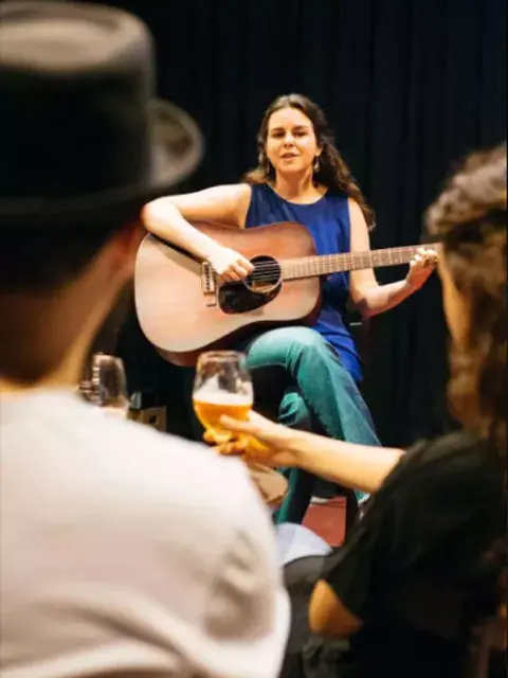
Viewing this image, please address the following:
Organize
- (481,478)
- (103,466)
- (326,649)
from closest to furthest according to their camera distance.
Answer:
1. (103,466)
2. (481,478)
3. (326,649)

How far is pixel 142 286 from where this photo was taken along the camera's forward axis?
2.36 metres

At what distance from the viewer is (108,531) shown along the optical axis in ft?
1.95

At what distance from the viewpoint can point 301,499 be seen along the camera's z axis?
2104 millimetres

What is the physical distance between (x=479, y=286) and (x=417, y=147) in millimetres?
1733

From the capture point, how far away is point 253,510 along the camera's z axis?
1.99 ft

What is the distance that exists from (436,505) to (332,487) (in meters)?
1.20

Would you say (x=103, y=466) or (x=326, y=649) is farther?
(x=326, y=649)

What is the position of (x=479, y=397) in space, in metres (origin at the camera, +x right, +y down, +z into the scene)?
(0.29, 0.07, 1.12)

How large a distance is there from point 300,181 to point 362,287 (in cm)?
32

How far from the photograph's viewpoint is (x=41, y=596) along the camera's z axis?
60 cm

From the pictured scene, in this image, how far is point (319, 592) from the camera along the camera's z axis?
1173 millimetres

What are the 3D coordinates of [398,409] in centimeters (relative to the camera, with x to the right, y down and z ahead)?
(44, 22, 271)

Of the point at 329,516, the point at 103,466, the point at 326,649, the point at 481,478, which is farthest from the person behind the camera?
the point at 329,516

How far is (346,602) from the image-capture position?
1.13 m

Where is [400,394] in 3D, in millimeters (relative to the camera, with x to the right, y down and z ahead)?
(450, 171, 2701)

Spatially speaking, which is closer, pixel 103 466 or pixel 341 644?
pixel 103 466

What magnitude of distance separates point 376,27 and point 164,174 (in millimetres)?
2120

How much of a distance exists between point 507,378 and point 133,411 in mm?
1754

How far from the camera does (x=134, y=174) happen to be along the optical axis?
72cm

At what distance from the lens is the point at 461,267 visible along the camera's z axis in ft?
3.52

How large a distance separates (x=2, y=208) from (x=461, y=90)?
218 cm

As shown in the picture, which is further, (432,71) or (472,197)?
(432,71)
